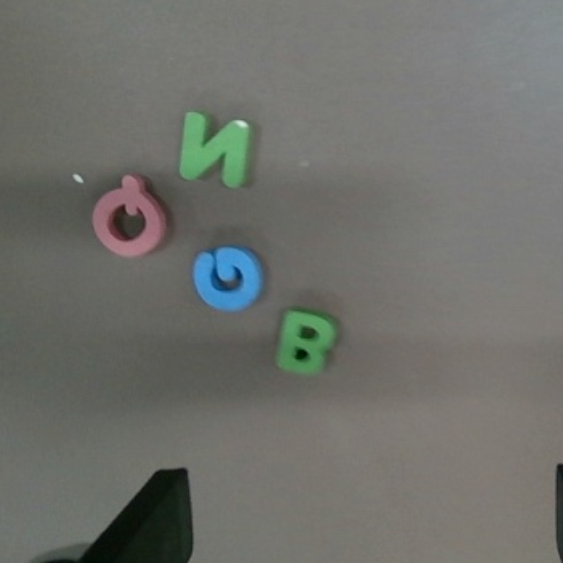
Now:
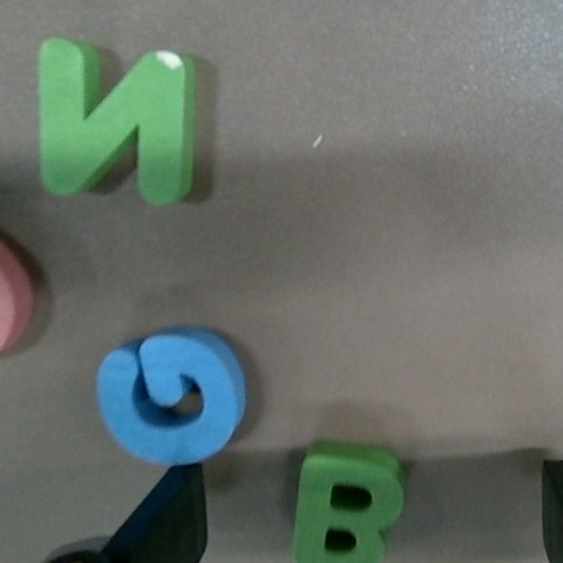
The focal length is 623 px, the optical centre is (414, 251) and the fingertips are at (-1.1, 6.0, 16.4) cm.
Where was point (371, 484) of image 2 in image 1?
[318, 327]
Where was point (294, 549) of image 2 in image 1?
[278, 355]
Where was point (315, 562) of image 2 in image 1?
[288, 363]
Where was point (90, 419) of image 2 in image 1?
[188, 284]
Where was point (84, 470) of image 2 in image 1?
[181, 311]
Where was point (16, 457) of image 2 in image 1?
[151, 300]
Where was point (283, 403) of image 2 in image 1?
[280, 286]
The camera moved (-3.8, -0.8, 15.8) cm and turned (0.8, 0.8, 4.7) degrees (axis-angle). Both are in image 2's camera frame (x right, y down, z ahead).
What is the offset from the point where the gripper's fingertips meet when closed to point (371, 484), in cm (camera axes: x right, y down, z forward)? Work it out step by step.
In image 1: (318, 327)
Lens distortion: small
Without the rotation = (318, 327) rotated by (-0.8, -0.8, -4.7) degrees = (316, 344)
Shift in y = 344 - 484 = -140 px
Pixels from centre = 344 - 251 = 93 px
Depth = (focal length * move down - pixels from centre * move ahead) / shift = (623 * (-0.8) - 93 * 15.8) / (-140) = (-498.4 - 1469.4) / (-140) = -1967.8 / (-140) = 14.1 cm
Right of the camera = (x - centre x) * depth / focal length = (371 - 414) * 14.1 / 623 = -1.0 cm
Down from the camera = (y - centre y) * depth / focal length = (484 - 251) * 14.1 / 623 = 5.3 cm
From the fingertips = (right, down, depth) - fingertips = (-1.0, 5.3, 14.1) - (-1.1, 6.0, 16.4) = (0.1, -0.7, -2.3) cm
Would closing now pinch that exact spot? yes
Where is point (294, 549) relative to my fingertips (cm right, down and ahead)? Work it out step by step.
In image 1: (278, 355)
Lens distortion: small
Without the rotation = (278, 355) rotated by (-0.8, -0.8, -4.7) degrees = (278, 376)
Shift in y = 376 - 549 = -173 px
Pixels from centre = 376 - 251 = 125 px
Depth = (focal length * move down - pixels from centre * move ahead) / shift = (623 * (-0.8) - 125 * 15.8) / (-173) = (-498.4 - 1975) / (-173) = -2473.4 / (-173) = 14.3 cm
Right of the camera = (x - centre x) * depth / focal length = (294 - 414) * 14.3 / 623 = -2.8 cm
Down from the camera = (y - centre y) * depth / focal length = (549 - 251) * 14.3 / 623 = 6.8 cm
From the fingertips = (right, down, depth) - fingertips = (-2.8, 6.8, 14.3) - (-1.1, 6.0, 16.4) = (-1.7, 0.8, -2.1) cm
Would closing now pinch that exact spot? yes
